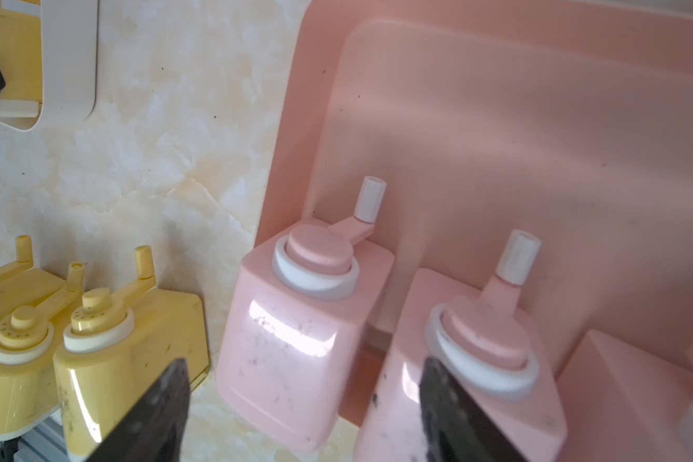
Up or down in image to aim the gripper at the pink box at (574,127): up
